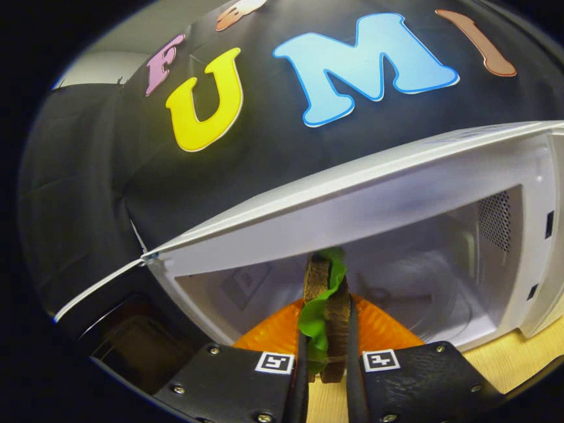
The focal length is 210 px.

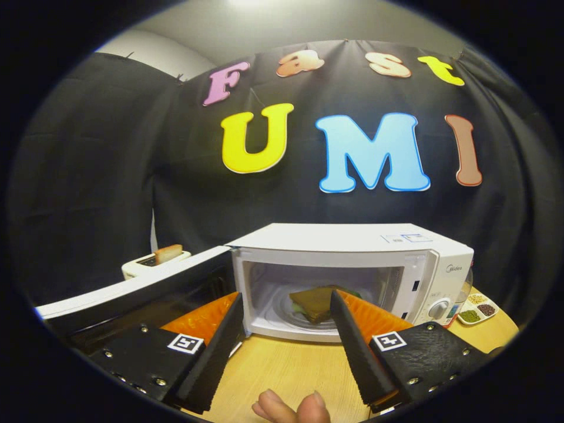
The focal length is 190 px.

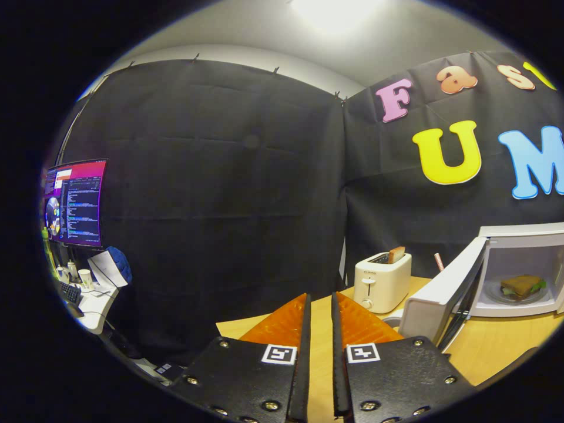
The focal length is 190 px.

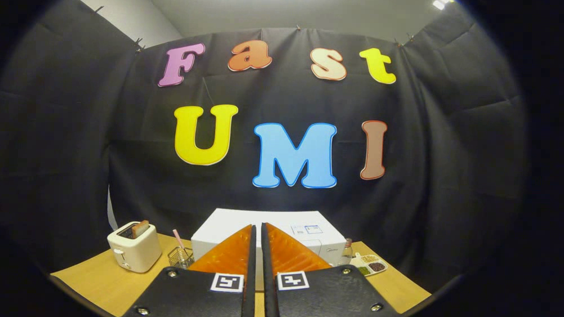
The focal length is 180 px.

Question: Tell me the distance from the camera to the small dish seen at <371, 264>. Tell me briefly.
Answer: Roughly 55.2 cm from the viewpoint.

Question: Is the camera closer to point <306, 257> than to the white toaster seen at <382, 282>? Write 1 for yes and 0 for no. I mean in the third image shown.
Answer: 0

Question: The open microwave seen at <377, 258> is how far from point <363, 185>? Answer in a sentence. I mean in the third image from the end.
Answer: It's about 36.5 cm.

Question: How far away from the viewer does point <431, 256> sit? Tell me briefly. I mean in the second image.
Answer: About 19.4 cm from the camera.

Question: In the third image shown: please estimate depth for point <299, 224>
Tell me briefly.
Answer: Somewhere near 90.5 cm.

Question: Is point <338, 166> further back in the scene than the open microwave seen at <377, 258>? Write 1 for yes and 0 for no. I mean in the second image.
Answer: 1

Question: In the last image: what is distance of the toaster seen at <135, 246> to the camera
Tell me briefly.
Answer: 36.1 cm or so.

